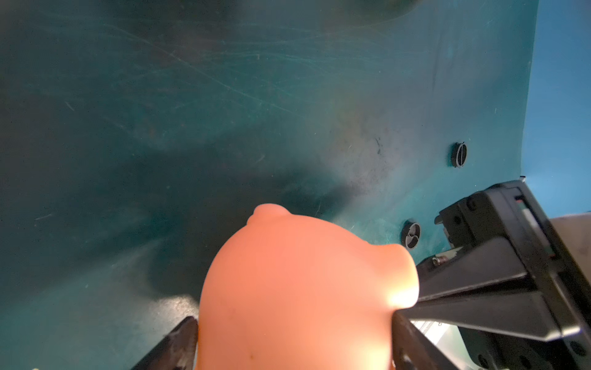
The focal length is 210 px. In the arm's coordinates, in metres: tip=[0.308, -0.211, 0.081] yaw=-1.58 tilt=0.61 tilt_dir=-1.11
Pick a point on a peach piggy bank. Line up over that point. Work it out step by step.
Peach piggy bank: at (304, 290)
Where the gripper would land: (292, 311)
Error right in the picture: about -0.002 m
Error up in the picture: about 0.018 m
Picture right, in the arm's axes = (cos(yaw), sin(yaw)) = (cos(-1.58), sin(-1.58)) = (-0.009, -1.000)
Picture up, in the arm's axes = (-sin(yaw), cos(yaw)) = (1.000, -0.009)
Move = error right * picture right + error up * picture up = -0.002 * (-0.009, -1.000) + 0.018 * (1.000, -0.009) = (0.018, 0.002) m
Goal = tip + move = (0.308, -0.211) + (0.018, 0.002) = (0.326, -0.209) m
Distance to move = sqrt(0.018^2 + 0.002^2) = 0.018 m
Lined up to begin with (within 0.02 m)? 0.018 < 0.02, so yes
